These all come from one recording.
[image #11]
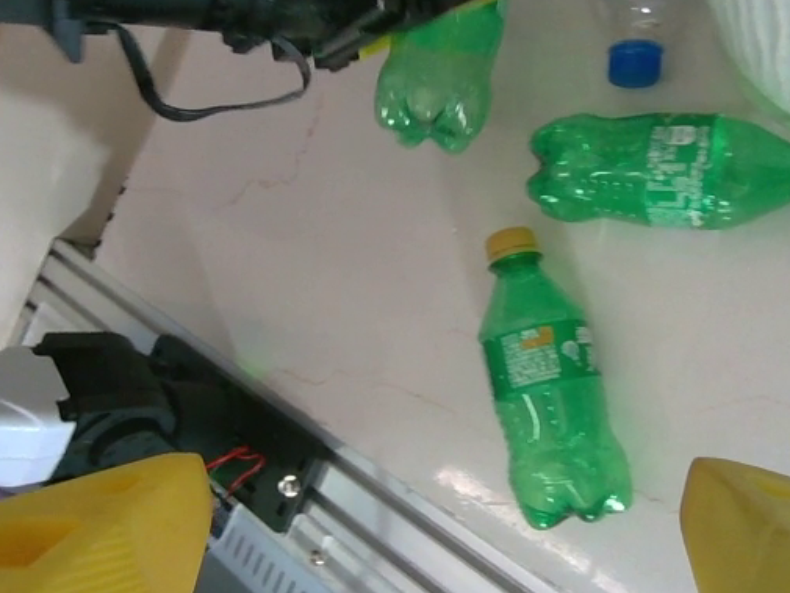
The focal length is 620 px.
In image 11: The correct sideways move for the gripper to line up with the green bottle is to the right.
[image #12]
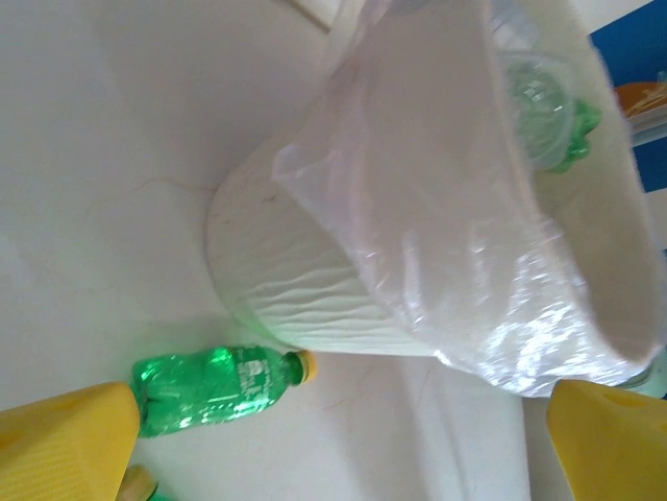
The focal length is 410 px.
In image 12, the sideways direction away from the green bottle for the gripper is right.
